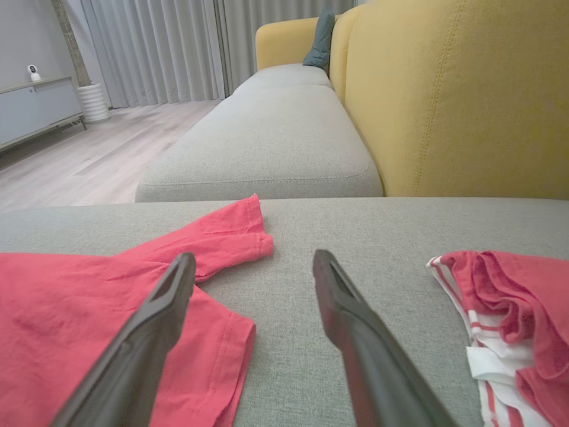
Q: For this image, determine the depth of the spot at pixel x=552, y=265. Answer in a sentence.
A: The spot at pixel x=552, y=265 sits about 8.8 in away.
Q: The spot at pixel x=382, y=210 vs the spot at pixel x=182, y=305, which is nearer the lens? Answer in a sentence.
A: It looks like the spot at pixel x=182, y=305 is nearer.
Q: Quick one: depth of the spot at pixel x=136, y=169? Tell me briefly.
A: 66.5 in, roughly.
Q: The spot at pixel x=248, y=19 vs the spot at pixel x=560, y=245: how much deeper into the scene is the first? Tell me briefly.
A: By about 116.7 in.
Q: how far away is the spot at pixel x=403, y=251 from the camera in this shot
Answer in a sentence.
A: That's 12.2 in.
